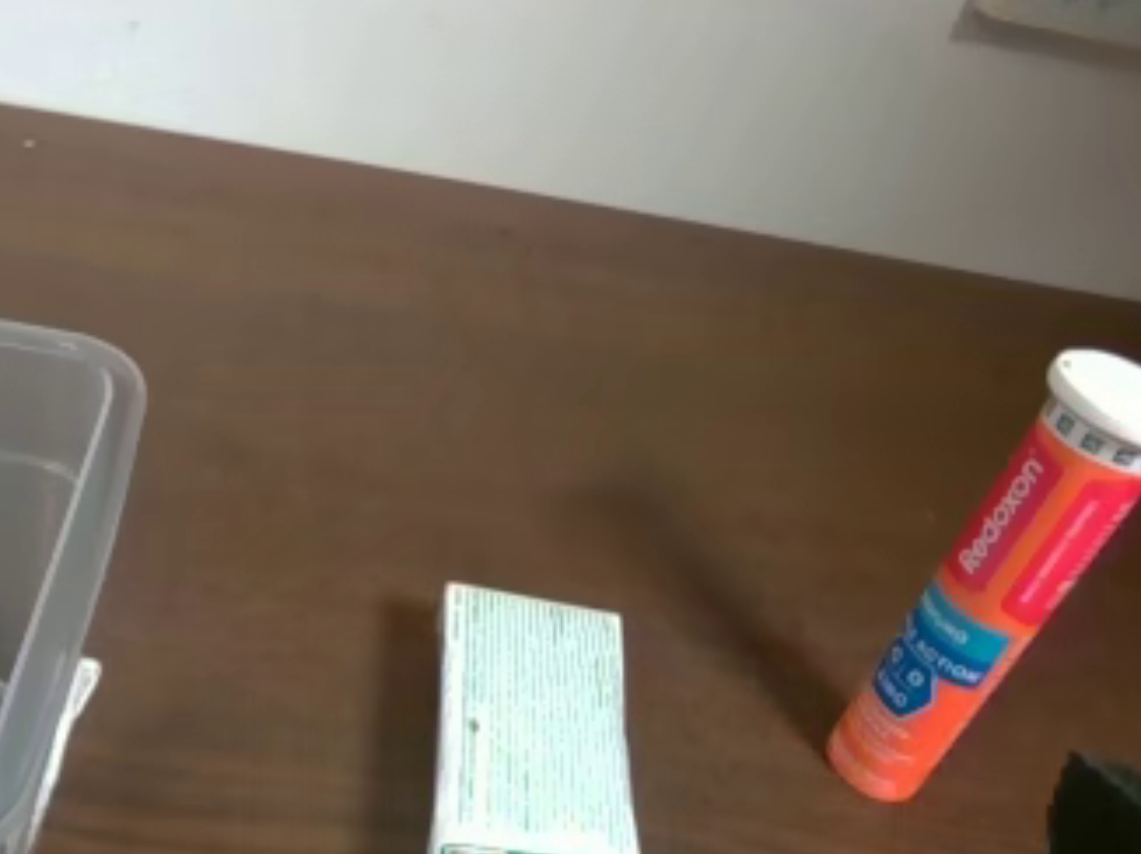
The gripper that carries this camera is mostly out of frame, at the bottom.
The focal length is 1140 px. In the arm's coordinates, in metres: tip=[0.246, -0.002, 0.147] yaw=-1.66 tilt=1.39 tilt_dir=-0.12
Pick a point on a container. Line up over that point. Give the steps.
Container: at (1125, 421)
Spot straight below the gripper: below the picture
Offset right in the picture ≈ 0.162 m
Offset up in the picture ≈ 0.144 m
Picture right, in the arm's axes = (cos(yaw), sin(yaw)) = (cos(-1.66), sin(-1.66)) = (-0.089, -0.996)
Picture up, in the arm's axes = (-sin(yaw), cos(yaw)) = (0.996, -0.089)
Move = offset right × picture right + offset up × picture up = 0.162 × (-0.089, -0.996) + 0.144 × (0.996, -0.089) = (0.129, -0.174) m
Goal = tip + move = (0.246, -0.002) + (0.129, -0.174) = (0.375, -0.176) m
Distance to move = √(0.129² + (-0.174)²) = 0.217 m
Lined up before moving (within 0.02 m)? 0.217 ≥ 0.02, so no
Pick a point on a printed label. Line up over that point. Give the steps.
Printed label: at (1030, 477)
Spot straight below the gripper: below the picture
Offset right in the picture ≈ 0.156 m
Offset up in the picture ≈ 0.153 m
Picture right, in the arm's axes = (cos(yaw), sin(yaw)) = (cos(-1.66), sin(-1.66)) = (-0.089, -0.996)
Picture up, in the arm's axes = (-sin(yaw), cos(yaw)) = (0.996, -0.089)
Move = offset right × picture right + offset up × picture up = 0.156 × (-0.089, -0.996) + 0.153 × (0.996, -0.089) = (0.139, -0.169) m
Goal = tip + move = (0.246, -0.002) + (0.139, -0.169) = (0.385, -0.171) m
Distance to move = √(0.139² + (-0.169)²) = 0.219 m
Lined up before moving (within 0.02 m)? 0.219 ≥ 0.02, so no
